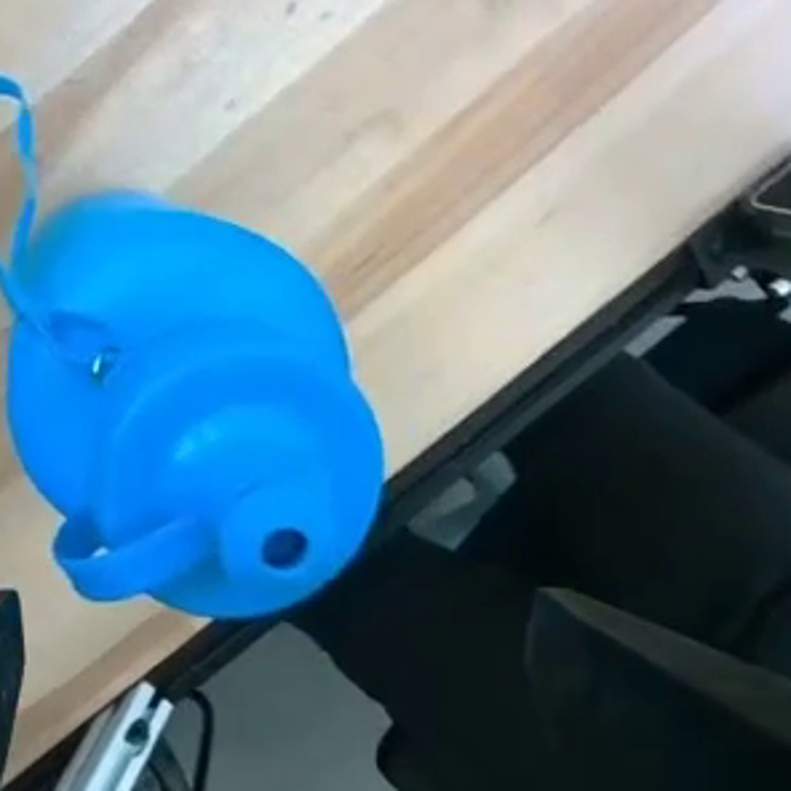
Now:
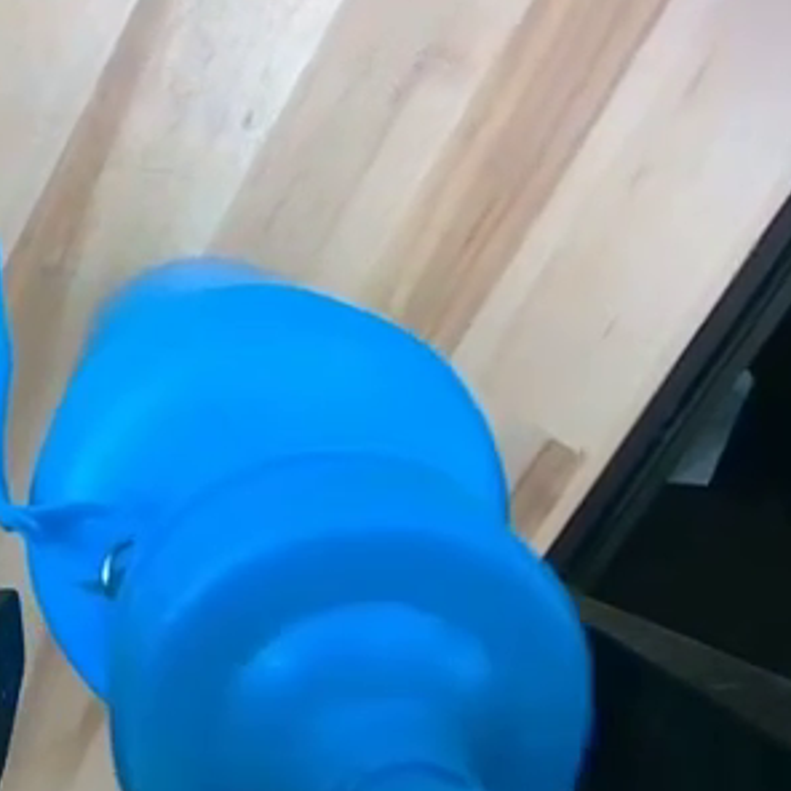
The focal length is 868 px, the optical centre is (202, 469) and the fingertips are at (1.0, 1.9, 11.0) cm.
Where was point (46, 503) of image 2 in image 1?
[58, 306]
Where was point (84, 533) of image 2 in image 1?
[76, 335]
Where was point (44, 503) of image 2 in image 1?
[56, 305]
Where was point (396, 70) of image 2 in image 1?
[355, 117]
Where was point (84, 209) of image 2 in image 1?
[81, 118]
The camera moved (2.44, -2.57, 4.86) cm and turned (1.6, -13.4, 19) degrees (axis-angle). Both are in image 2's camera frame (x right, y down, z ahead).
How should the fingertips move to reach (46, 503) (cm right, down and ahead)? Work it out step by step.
Match in image 1: (58, 306)
Lens distortion: small
Without the rotation = (58, 306) rotated by (-1.6, 13.4, -19) degrees = (219, 355)
Shift in x = 219 - 46 = 173 px
Pixels from centre = 219 - 202 = 17 px
Depth = (focal length × move right - pixels from centre × move ahead) / shift = (868 × 2.44 - 17 × 4.86) / 173 = (2117.92 - 82.62) / 173 = 2035.3 / 173 = 11.8 cm
Right of the camera = (x - centre x) × depth / focal length = (46 - 202) × 11.8 / 868 = -2.1 cm
Down from the camera = (y - centre y) × depth / focal length = (503 - 469) × 11.8 / 868 = 0.5 cm
From the fingertips = (right, down, depth) - fingertips = (-2.1, 0.5, 11.8) - (1.0, 1.9, 11.0) = (-3.1, -1.4, 0.8) cm
Would the fingertips close on that exact spot? maybe
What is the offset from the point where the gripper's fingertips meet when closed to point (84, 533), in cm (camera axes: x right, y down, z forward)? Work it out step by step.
Match in image 1: (76, 335)
Lens distortion: small
Without the rotation = (76, 335) rotated by (-1.6, 13.4, -19) degrees = (244, 375)
Shift in x = 244 - 84 = 160 px
Pixels from centre = 244 - 202 = 42 px
Depth = (focal length × move right - pixels from centre × move ahead) / shift = (868 × 2.44 - 42 × 4.86) / 160 = (2117.92 - 204.12) / 160 = 1913.8 / 160 = 12.0 cm
Right of the camera = (x - centre x) × depth / focal length = (84 - 202) × 12.0 / 868 = -1.6 cm
Down from the camera = (y - centre y) × depth / focal length = (533 - 469) × 12.0 / 868 = 0.9 cm
From the fingertips = (right, down, depth) - fingertips = (-1.6, 0.9, 12.0) - (1.0, 1.9, 11.0) = (-2.6, -1.0, 1.0) cm
Would the fingertips close on that exact spot? maybe
